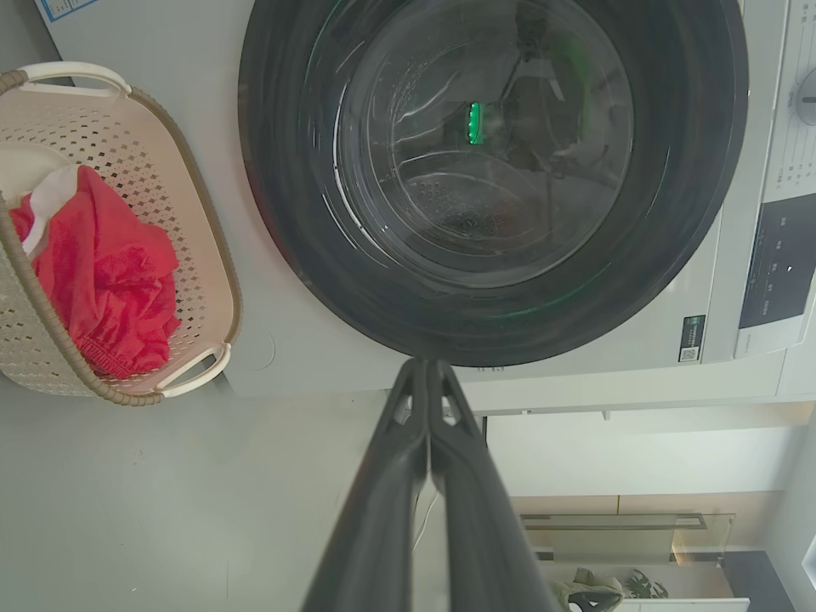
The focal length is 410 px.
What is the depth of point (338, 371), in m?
0.549
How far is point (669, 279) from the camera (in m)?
0.396
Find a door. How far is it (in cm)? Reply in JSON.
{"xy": [495, 171], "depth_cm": 42.1}
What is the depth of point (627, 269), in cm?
40.1
